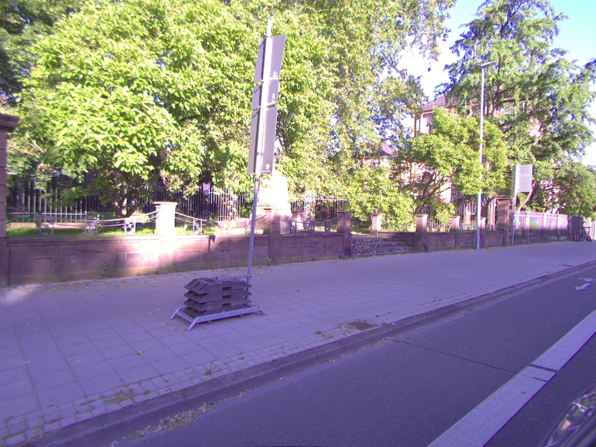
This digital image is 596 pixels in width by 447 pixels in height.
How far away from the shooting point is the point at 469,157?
56.4ft

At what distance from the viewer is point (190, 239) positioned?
821cm

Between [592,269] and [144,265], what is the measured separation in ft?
44.8

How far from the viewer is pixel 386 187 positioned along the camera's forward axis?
19.1 m

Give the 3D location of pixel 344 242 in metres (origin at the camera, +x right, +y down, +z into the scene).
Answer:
(1.45, 0.59, 11.78)

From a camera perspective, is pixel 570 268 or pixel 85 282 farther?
pixel 570 268

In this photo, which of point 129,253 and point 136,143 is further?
point 129,253

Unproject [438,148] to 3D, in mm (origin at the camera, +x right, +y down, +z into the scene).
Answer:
(6606, -3416, 17579)

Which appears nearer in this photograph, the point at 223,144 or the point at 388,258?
the point at 223,144

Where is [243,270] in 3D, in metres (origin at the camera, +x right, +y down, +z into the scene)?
(-1.24, 1.04, 8.37)

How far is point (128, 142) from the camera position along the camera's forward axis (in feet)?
19.3

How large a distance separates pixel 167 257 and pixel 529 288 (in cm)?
806

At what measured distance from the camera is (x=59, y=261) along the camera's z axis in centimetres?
649

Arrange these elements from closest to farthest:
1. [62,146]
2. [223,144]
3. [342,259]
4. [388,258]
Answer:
[62,146] → [223,144] → [342,259] → [388,258]

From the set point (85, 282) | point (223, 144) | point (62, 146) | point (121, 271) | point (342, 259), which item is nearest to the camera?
point (62, 146)

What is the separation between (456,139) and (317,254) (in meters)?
11.6

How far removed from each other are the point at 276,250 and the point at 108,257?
416 cm

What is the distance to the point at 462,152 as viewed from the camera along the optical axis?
17.1m

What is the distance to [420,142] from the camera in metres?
18.7

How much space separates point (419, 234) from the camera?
49.9 feet

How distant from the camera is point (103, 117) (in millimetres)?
5751

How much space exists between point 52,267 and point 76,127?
259 centimetres

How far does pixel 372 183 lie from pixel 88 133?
15332 mm
